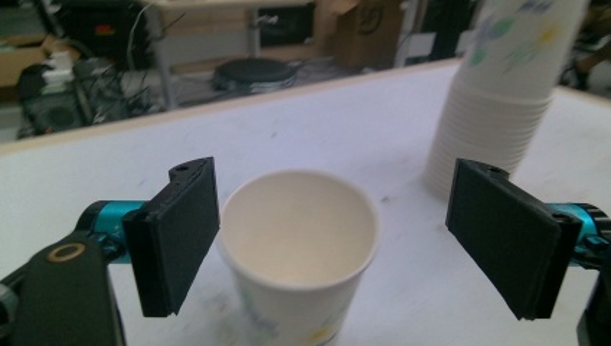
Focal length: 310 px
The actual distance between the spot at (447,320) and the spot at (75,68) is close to 1679 millimetres.
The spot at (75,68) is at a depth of 1348 millimetres.
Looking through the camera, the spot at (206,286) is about 198 millimetres away.
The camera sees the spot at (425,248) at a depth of 234 millimetres.
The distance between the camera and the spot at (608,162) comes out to 355 millimetres.
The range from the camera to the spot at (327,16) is 2742 millimetres.
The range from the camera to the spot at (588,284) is 215 millimetres.
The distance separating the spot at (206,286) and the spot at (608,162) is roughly 446 millimetres.
